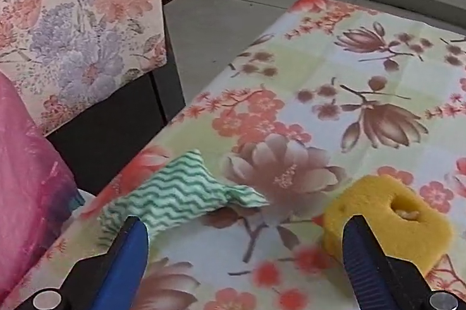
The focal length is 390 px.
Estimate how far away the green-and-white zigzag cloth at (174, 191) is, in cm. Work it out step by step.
Real size ≈ 3.8 cm
Edge pixels: (166, 164), (184, 223)
Size in the image = √((184 - 166)² + (223 - 164)²) = 62 px
Depth = focal length × real size / size in the image = 390 × 3.8 / 62 = 23.9 cm
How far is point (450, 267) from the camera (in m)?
0.201
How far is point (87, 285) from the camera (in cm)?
8.2
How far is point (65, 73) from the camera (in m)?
0.524
